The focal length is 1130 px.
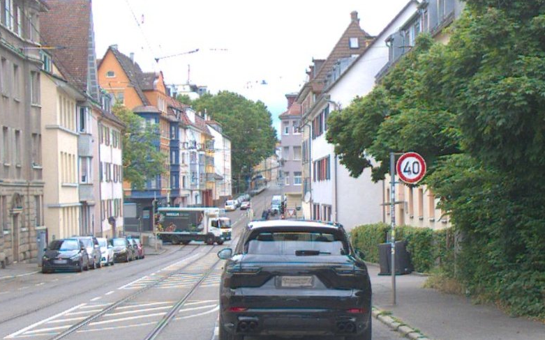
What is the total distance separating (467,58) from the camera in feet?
56.5

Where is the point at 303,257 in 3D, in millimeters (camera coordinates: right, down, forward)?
(381, 1009, 13581)

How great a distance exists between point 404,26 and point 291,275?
152ft

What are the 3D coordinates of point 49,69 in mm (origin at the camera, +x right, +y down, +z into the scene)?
(-14441, -6187, 74245)

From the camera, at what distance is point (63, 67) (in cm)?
7882

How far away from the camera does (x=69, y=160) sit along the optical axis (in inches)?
2931

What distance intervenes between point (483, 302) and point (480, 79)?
7.18 meters

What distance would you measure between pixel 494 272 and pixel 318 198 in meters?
57.0

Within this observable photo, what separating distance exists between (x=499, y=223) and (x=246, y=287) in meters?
7.02

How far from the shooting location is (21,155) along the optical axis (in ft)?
197

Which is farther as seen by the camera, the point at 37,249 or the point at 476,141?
the point at 37,249

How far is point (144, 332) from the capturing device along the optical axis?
1776 centimetres

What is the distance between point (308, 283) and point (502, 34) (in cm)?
465

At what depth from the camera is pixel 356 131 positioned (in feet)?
82.4

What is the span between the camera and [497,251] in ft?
65.3

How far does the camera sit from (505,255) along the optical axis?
19.8 metres

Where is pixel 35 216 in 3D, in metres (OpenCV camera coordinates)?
(-12.95, 2.44, 62.28)

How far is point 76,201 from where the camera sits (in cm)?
7514

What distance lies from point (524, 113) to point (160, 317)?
8072 mm
